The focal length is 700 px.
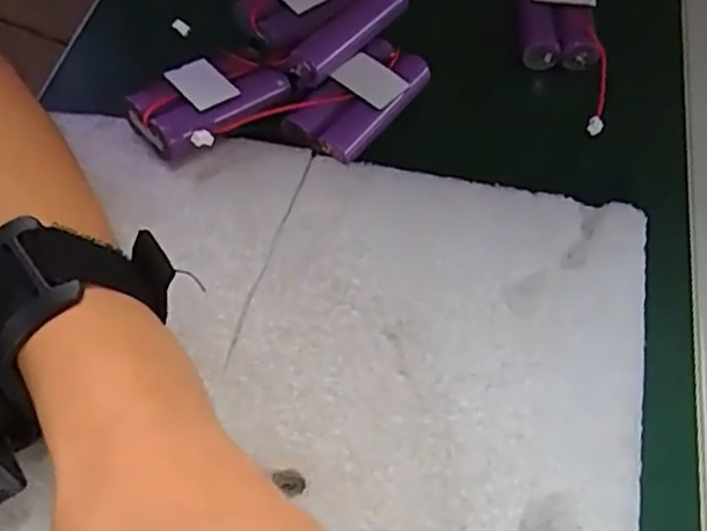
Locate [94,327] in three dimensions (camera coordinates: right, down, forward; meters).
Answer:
(-0.073, 0.018, 0.197)

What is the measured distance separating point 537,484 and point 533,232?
0.327ft

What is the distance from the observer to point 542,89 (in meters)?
0.351

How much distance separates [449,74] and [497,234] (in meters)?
0.118

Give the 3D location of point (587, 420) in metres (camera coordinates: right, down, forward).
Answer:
(0.082, 0.054, 0.244)

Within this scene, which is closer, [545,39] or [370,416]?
[370,416]

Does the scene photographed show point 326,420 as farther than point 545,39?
No

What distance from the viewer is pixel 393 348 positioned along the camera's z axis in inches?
10.11

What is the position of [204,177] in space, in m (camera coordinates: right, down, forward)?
(-0.063, -0.037, 0.295)

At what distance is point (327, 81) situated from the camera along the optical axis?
31.6 centimetres

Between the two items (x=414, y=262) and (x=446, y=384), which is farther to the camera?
(x=414, y=262)

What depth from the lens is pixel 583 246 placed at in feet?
0.922

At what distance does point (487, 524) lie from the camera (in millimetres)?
226

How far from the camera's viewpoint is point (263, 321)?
0.260 m

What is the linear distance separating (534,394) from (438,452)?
0.135ft

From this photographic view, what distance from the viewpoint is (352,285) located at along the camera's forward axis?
26.9 centimetres

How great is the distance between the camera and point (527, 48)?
0.336 metres

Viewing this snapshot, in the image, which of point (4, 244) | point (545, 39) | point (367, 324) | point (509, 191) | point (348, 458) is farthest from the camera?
point (545, 39)

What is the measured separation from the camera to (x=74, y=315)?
19.4cm

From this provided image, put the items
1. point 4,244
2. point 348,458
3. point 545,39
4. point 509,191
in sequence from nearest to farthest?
point 4,244 → point 348,458 → point 509,191 → point 545,39

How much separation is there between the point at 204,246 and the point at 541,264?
0.133 m

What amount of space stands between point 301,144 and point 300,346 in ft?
0.317
